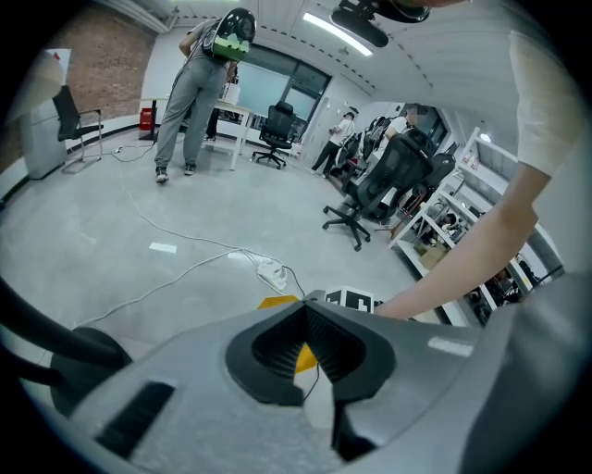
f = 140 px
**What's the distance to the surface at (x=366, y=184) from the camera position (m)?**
1.03

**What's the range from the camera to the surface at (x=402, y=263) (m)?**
1.63

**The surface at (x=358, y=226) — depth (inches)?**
61

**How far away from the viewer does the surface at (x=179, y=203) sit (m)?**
0.84

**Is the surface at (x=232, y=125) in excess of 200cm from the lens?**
yes

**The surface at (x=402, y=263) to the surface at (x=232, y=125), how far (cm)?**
463

